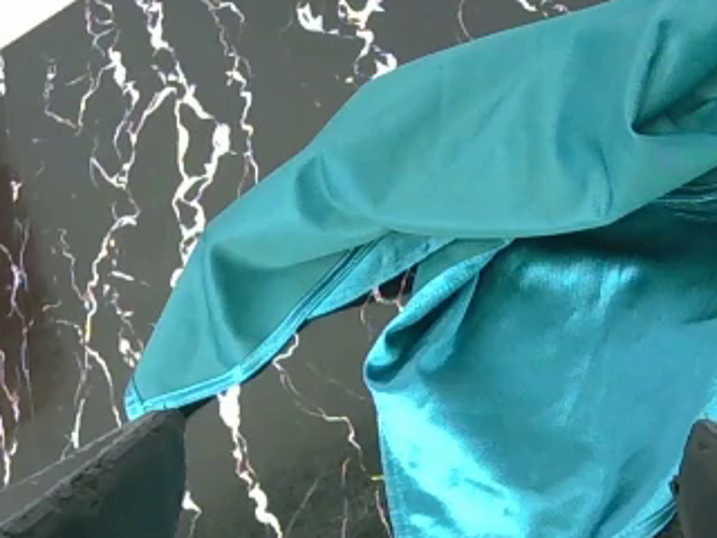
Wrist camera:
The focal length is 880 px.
Looking at this photo, is the spot at (x=648, y=99) or the spot at (x=334, y=438) farther from where the picture was taken?
The spot at (x=334, y=438).
Looking at this photo, is the spot at (x=357, y=3) or the spot at (x=523, y=169) farther from where the picture was taken?
The spot at (x=357, y=3).
Looking at this photo, is the spot at (x=77, y=243) or the spot at (x=384, y=471) farther from where the picture was taken?
The spot at (x=77, y=243).
The spot at (x=393, y=126) — depth? No need to be exact.
Around 42 cm.
Determine the distance from the spot at (x=648, y=99) to the spot at (x=77, y=243). No need to be exact.
Around 35 cm.
